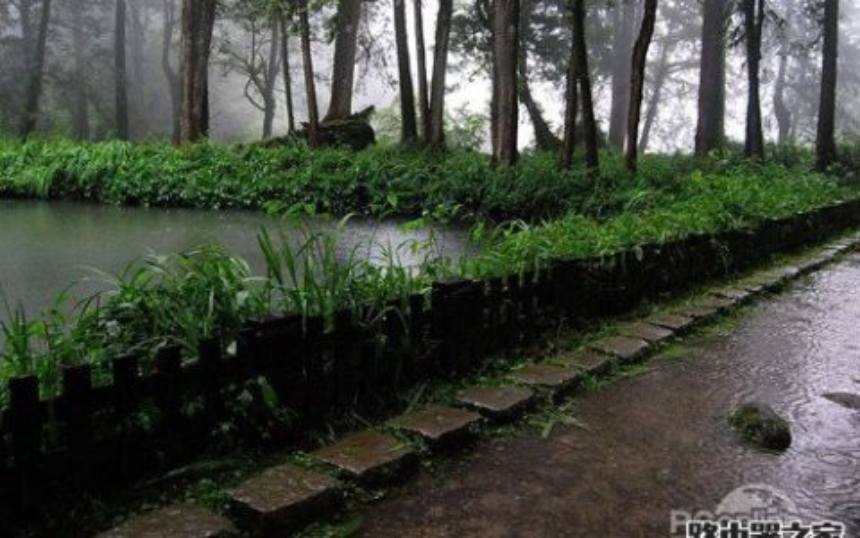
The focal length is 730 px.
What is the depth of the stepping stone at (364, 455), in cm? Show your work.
Endpoints: (311, 455), (418, 451)
Actual size ≈ 40.4 cm
Apparent size = √((418 - 311)² + (455 - 451)²) = 107 px
Distance = focal length × actual size / apparent size = 730 × 40.4 / 107 = 275.6 cm
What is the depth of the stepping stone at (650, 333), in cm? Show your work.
Endpoints: (622, 324), (671, 337)
Actual size ≈ 32.5 cm
Apparent size = √((671 - 622)² + (337 - 324)²) = 51 px
Distance = focal length × actual size / apparent size = 730 × 32.5 / 51 = 465.2 cm
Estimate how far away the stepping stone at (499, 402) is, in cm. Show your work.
Endpoints: (455, 400), (535, 396)
Actual size ≈ 37.0 cm
Apparent size = √((535 - 455)² + (400 - 396)²) = 80 px
Distance = focal length × actual size / apparent size = 730 × 37.0 / 80 = 337.6 cm
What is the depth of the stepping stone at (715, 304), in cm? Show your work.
Endpoints: (694, 299), (732, 307)
Actual size ≈ 29.2 cm
Apparent size = √((732 - 694)² + (307 - 299)²) = 39 px
Distance = focal length × actual size / apparent size = 730 × 29.2 / 39 = 546.6 cm
